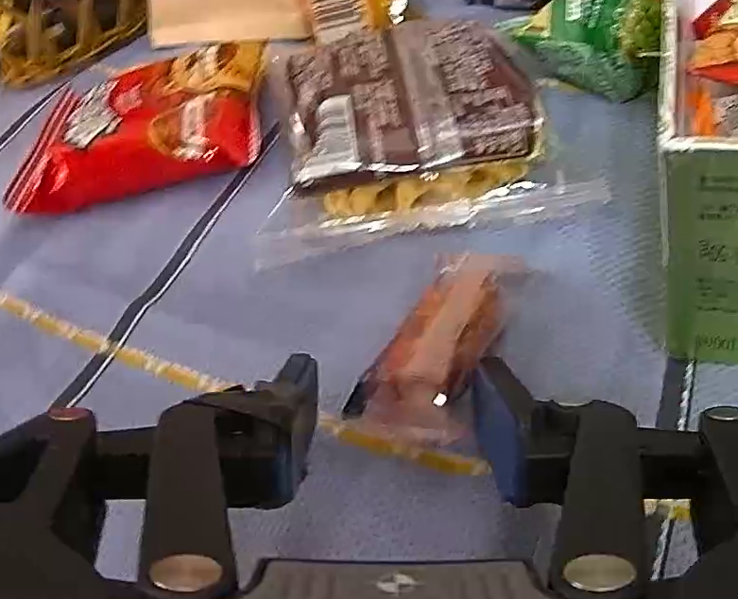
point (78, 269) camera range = 24 centimeters
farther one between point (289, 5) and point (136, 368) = point (289, 5)
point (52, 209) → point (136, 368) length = 10 centimeters
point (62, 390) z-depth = 20 centimeters
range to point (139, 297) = 22 centimeters
